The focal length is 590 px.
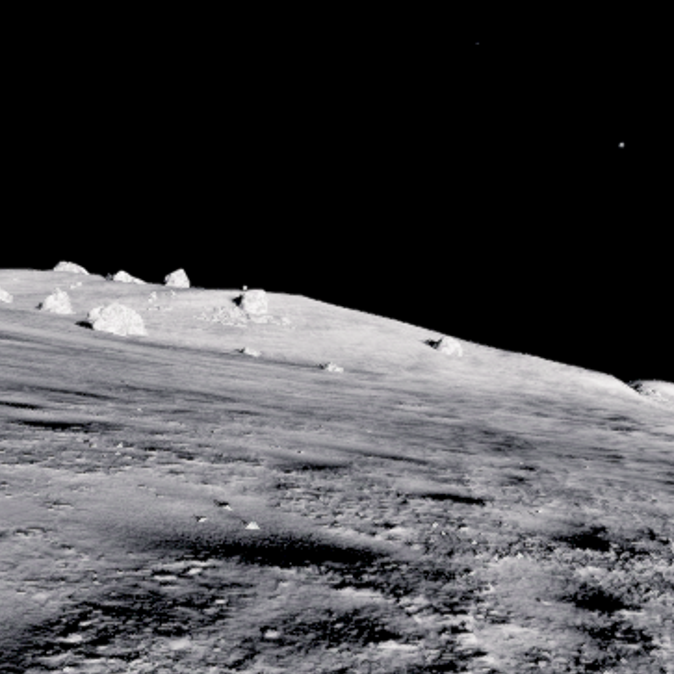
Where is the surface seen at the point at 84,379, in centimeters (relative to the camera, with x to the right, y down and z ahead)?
(-421, 75, 968)

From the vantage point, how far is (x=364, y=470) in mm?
5212

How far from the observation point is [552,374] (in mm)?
77888

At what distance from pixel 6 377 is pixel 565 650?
7818 mm

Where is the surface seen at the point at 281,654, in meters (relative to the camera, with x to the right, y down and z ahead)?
(-0.16, 0.89, 1.58)

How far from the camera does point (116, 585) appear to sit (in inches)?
72.6

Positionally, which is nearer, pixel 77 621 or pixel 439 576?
pixel 77 621

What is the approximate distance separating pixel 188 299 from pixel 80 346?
50.7m

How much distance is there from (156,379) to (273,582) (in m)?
11.7

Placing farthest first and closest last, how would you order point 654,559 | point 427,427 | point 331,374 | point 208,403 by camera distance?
point 331,374 → point 427,427 → point 208,403 → point 654,559

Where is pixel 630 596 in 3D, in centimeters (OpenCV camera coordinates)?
(136, 122, 275)

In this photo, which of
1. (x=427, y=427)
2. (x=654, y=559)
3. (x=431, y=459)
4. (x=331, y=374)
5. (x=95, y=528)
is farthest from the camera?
(x=331, y=374)

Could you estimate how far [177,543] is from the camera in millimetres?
2369

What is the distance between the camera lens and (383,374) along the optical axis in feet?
163

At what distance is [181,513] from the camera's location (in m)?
2.82

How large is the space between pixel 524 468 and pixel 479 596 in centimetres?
575

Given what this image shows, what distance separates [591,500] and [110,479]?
15.3 feet

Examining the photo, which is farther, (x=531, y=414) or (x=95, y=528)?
(x=531, y=414)

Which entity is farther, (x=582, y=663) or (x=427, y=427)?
(x=427, y=427)

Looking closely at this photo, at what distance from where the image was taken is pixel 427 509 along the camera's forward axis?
13.0ft

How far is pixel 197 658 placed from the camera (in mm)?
1484

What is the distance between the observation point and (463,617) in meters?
2.11

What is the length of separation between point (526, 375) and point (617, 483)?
67.2 m
